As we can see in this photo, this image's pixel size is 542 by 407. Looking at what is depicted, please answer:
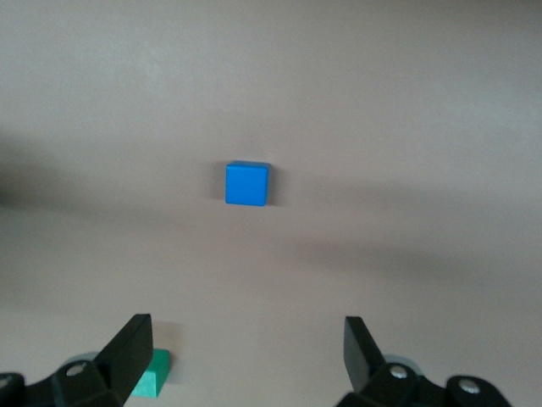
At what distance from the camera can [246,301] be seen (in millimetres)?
501

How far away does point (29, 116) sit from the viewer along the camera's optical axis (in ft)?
1.46

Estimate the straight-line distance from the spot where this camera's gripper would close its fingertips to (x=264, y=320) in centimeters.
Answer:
36.4

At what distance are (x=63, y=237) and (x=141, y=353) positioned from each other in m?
0.44

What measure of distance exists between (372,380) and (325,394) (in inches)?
20.06

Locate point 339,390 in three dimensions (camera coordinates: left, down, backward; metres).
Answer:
(-0.108, 0.305, -0.535)

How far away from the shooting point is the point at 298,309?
0.50m

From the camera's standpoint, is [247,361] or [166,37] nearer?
[166,37]

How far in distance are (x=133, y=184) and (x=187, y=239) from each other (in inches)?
4.30

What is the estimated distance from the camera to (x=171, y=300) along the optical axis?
0.51m

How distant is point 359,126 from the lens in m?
0.43

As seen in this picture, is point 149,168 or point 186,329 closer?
point 149,168

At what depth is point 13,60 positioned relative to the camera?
428 mm

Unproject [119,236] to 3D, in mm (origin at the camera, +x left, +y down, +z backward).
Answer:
(228, 48, -485)

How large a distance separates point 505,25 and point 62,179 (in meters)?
0.61

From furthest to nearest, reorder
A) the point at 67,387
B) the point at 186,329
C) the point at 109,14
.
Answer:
the point at 186,329, the point at 109,14, the point at 67,387

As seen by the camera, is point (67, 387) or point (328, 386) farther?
point (328, 386)

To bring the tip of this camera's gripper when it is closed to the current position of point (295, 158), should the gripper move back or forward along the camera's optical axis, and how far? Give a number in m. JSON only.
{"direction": "forward", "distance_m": 0.278}

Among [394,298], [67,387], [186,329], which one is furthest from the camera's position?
[186,329]

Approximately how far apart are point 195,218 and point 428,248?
335 millimetres

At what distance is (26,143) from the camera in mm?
456

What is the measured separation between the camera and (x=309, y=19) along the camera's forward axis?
1.305 feet

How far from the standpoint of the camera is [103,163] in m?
0.46

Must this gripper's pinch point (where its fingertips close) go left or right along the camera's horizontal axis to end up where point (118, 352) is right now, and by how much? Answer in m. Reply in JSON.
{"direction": "left", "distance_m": 0.045}

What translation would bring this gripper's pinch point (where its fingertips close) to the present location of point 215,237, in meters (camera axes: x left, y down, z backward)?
(0.073, -0.012, -0.313)

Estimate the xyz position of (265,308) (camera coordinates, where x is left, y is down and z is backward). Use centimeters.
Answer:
(1.2, 15.8, -50.2)

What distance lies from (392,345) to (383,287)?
0.334 feet
